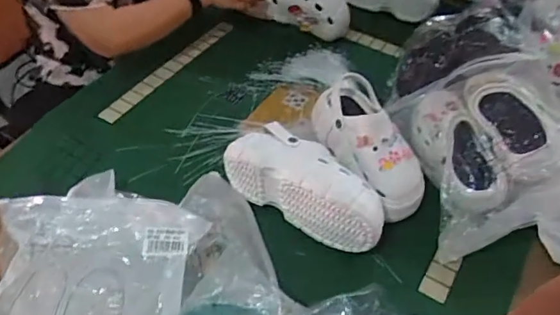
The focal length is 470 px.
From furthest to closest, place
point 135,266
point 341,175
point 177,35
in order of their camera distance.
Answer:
1. point 177,35
2. point 341,175
3. point 135,266

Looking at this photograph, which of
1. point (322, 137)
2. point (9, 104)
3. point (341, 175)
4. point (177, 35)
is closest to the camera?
point (341, 175)

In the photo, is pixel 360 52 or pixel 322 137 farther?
pixel 360 52

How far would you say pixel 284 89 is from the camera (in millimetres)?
1013

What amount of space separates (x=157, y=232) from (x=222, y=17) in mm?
632

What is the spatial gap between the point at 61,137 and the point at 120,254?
0.34 m

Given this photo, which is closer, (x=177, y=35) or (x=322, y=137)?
(x=322, y=137)

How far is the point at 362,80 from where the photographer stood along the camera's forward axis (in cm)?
83.7

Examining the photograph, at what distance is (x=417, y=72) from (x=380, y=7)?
1.151ft

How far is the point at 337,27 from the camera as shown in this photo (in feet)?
3.73

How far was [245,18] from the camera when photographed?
116.3 cm

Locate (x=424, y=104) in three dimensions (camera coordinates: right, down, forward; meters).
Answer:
(0.268, -0.098, 0.877)

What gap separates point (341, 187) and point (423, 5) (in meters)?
0.73

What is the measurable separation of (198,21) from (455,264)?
0.76 meters

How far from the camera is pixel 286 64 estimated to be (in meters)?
1.06

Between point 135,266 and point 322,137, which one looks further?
point 322,137

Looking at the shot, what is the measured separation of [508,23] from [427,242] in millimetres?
457

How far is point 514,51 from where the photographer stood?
0.82 metres

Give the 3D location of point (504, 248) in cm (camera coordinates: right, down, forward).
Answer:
(34.0, 13.7, 71.6)

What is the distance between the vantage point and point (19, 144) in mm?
853

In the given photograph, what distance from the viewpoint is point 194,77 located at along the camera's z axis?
3.336 ft

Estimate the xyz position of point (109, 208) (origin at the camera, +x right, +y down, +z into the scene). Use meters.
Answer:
(-0.250, 0.075, 0.694)

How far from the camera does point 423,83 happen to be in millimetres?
939
